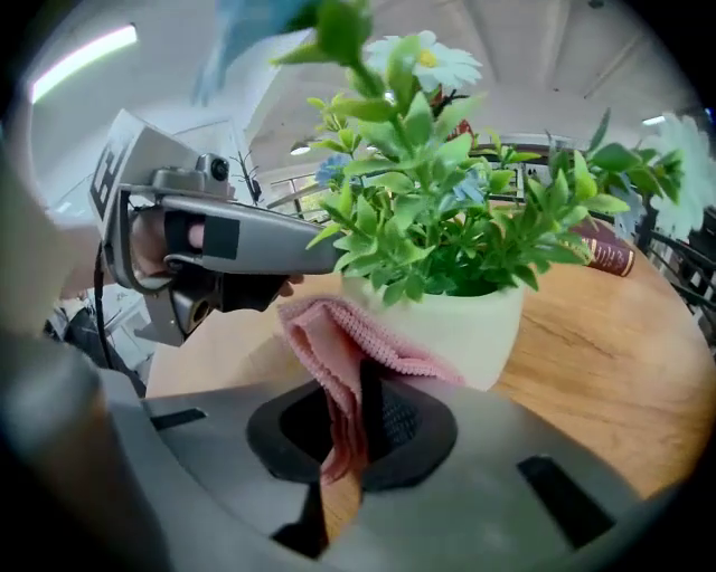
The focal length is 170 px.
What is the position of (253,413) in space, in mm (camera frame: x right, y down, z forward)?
(-40, 50, 48)

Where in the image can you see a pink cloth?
(337, 341)

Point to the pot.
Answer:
(453, 330)

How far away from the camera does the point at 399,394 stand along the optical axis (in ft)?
0.218

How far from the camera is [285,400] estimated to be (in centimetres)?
6.1

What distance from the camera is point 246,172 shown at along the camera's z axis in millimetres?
1662

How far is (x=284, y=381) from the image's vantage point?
2.98 inches

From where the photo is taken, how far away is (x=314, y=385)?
74mm

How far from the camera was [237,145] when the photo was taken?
1530mm

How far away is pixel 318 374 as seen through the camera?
81mm

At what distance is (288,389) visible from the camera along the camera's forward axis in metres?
0.069
